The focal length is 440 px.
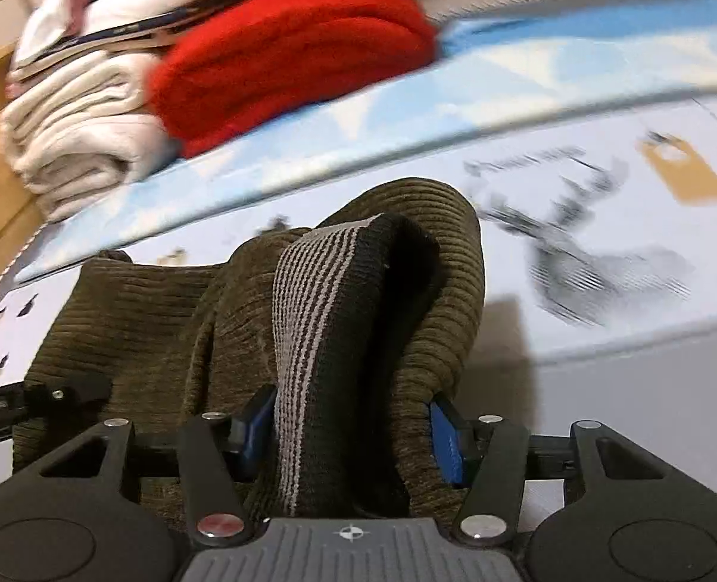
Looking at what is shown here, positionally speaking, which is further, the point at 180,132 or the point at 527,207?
the point at 180,132

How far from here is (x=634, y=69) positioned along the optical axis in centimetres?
49.2

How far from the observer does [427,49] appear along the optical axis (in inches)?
28.59

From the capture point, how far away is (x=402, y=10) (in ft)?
2.250

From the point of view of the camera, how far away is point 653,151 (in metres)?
0.367

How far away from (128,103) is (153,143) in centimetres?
12.7

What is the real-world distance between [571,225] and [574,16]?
0.735 meters

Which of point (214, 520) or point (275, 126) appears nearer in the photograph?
point (214, 520)

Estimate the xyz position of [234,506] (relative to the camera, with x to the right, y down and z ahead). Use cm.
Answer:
(-1.9, 3.4, 6.2)

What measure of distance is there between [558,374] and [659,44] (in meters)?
0.664

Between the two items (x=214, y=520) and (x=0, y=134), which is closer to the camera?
(x=214, y=520)

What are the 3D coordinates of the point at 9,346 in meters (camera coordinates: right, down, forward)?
(-0.668, 0.107, 0.654)

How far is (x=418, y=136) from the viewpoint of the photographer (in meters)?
0.555

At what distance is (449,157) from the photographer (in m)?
0.497

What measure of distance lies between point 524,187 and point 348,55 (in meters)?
0.486

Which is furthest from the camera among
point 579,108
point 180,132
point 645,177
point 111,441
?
point 180,132

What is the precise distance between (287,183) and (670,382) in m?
0.527

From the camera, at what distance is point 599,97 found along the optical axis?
467 millimetres

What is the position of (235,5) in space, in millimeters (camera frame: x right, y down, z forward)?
(-256, -599, 767)

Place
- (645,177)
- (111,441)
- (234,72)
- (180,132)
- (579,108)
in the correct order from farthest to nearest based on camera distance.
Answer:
(180,132), (234,72), (579,108), (645,177), (111,441)

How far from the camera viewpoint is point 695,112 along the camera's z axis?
0.383 metres

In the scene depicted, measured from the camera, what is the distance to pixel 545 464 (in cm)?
8.0

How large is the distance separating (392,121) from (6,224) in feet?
3.890
